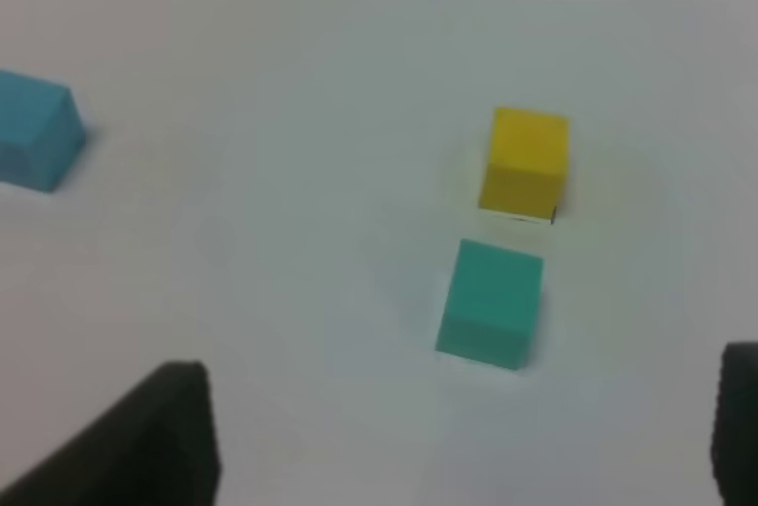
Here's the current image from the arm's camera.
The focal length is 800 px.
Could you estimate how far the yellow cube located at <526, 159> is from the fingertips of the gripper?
about 0.295m
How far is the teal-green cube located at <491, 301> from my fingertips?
about 0.240m
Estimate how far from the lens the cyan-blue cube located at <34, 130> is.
about 0.386m
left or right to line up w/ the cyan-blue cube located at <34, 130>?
left
